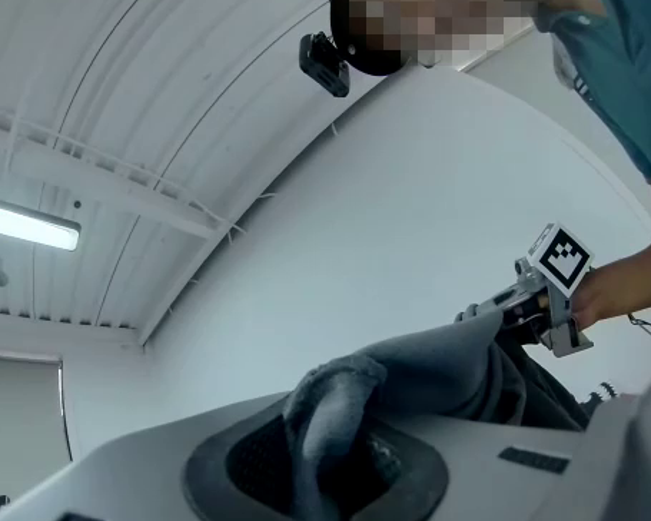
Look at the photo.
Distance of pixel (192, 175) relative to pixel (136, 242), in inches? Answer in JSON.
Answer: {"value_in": 28.5}
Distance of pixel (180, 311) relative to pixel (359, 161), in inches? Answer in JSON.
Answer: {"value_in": 78.5}
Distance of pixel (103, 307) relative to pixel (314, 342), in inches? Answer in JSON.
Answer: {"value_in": 85.0}
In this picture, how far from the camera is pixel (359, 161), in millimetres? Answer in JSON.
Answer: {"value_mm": 1245}
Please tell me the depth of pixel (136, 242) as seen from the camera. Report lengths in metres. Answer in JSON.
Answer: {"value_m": 1.313}
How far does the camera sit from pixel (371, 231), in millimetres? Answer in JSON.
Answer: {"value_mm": 1123}
